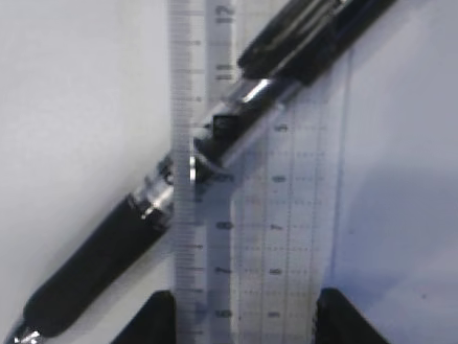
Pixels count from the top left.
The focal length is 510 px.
Input: Quick one: lateral offset from the jaws to the pen seen at (341, 0)? (in millimetres)
Output: right by 19
Input: In the gripper's own frame, what's the up/down move from the current aim to the pen seen at (341, 0)? (in millimetres)
Output: up by 67
